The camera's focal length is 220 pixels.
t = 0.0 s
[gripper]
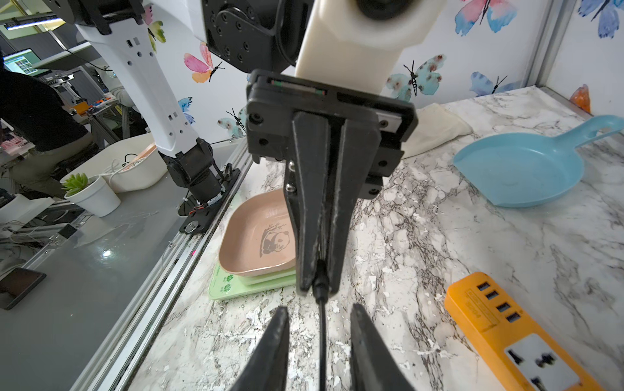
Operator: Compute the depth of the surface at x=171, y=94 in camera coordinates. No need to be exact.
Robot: 378mm
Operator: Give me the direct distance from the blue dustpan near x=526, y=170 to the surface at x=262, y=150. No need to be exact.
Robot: 421mm
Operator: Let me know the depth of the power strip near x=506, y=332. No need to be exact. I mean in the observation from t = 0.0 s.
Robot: 197mm
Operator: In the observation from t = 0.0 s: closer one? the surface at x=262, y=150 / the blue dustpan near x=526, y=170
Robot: The surface at x=262, y=150
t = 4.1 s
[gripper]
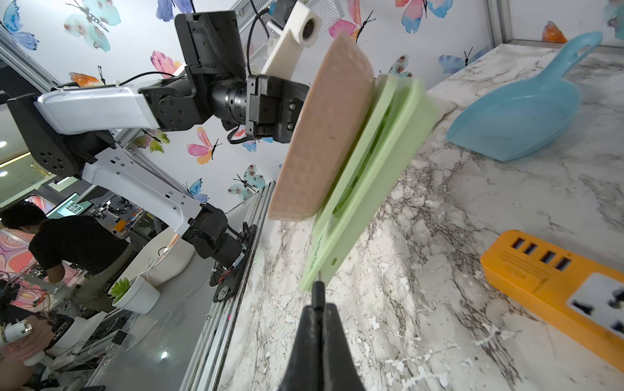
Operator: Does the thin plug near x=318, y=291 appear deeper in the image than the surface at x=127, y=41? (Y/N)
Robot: N
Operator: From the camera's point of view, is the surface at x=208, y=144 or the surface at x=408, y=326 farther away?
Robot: The surface at x=208, y=144
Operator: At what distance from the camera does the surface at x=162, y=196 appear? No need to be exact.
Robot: 416mm
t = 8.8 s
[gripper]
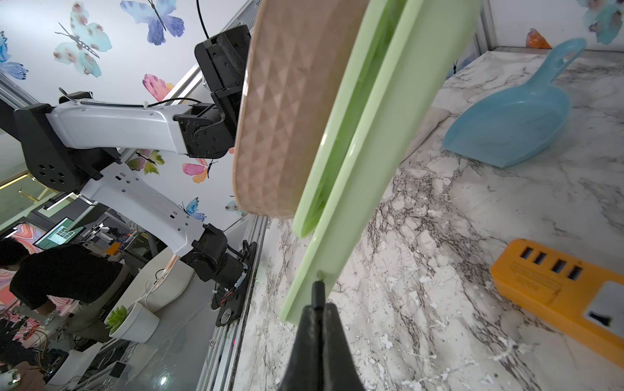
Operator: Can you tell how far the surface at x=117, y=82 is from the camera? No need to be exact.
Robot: 583mm
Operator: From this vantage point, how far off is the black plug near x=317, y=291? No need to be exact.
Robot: 94mm
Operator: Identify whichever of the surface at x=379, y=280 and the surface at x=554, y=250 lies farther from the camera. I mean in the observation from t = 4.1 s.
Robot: The surface at x=379, y=280
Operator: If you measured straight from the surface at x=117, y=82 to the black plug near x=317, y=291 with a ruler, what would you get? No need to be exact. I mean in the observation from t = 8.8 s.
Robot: 785mm
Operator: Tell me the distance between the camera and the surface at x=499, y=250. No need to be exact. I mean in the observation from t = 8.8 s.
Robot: 244mm
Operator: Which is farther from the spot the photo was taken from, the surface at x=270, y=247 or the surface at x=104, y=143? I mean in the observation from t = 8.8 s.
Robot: The surface at x=270, y=247
